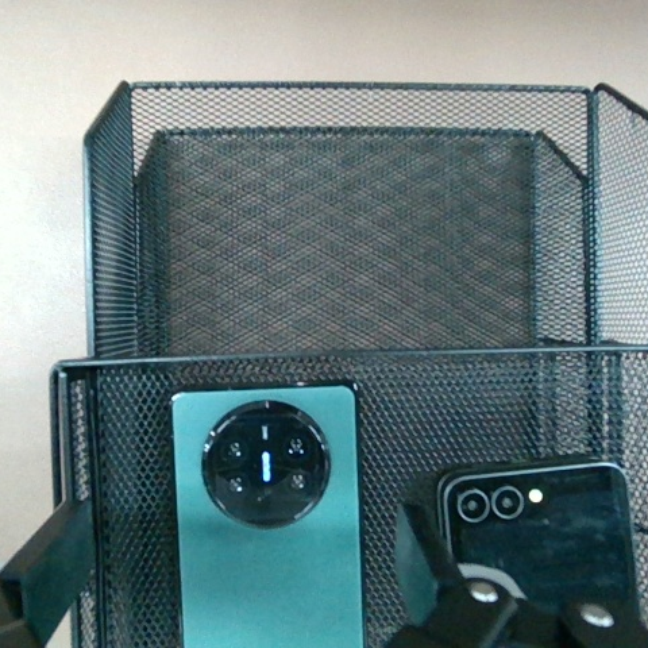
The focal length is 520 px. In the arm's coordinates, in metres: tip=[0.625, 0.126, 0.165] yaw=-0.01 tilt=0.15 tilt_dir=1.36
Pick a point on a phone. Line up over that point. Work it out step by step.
Phone: at (266, 458)
Going straight down, the gripper lands at: (251, 485)
Error right in the image ≈ 0.007 m
Error up in the image ≈ 0.010 m
Image right, in the arm's axes = (cos(yaw), sin(yaw)) = (cos(-0.01), sin(-0.01)) = (1.000, -0.010)
Image up, in the arm's axes = (-sin(yaw), cos(yaw)) = (0.010, 1.000)
Move = error right · image right + error up · image up = 0.007 · (1.000, -0.010) + 0.010 · (0.010, 1.000) = (0.007, 0.010) m
New position = tip + move = (0.625, 0.126) + (0.007, 0.010) = (0.632, 0.136) m
Distance to move = √(0.007² + 0.010²) = 0.012 m
Lined up before the move (within 0.02 m)? 0.012 < 0.02, so yes
